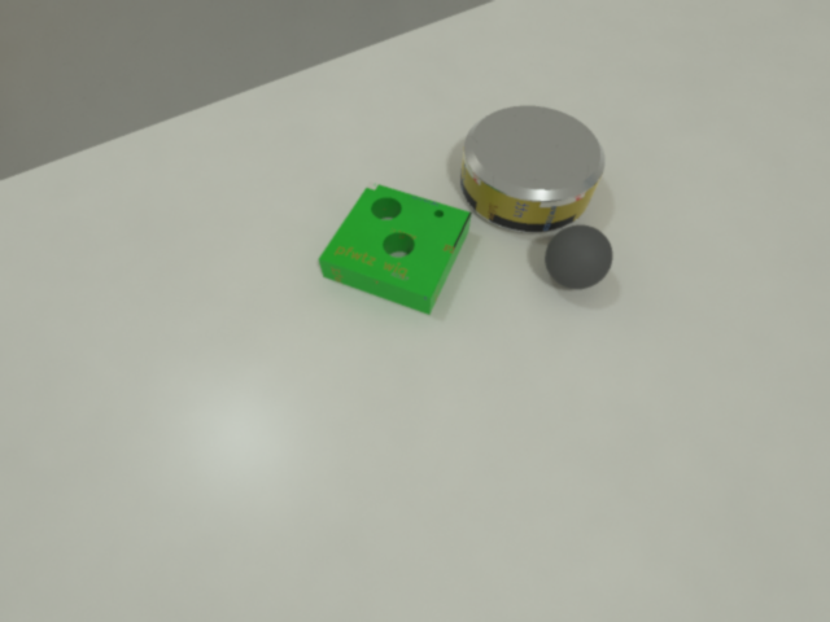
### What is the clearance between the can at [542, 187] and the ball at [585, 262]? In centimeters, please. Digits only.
1.4

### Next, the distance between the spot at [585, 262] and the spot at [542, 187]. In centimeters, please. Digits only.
5.2

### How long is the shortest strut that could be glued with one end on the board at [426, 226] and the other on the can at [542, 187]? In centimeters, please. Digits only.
1.2

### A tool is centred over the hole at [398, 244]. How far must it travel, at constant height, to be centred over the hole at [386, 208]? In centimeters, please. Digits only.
2.9

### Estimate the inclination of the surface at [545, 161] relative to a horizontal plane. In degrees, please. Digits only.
0

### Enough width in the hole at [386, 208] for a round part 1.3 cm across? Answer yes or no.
Yes.

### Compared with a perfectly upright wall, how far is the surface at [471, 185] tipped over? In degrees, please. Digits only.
0

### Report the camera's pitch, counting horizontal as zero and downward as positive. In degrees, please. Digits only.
58

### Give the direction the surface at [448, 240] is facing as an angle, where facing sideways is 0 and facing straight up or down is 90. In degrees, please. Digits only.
89

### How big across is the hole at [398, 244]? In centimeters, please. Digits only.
1.8

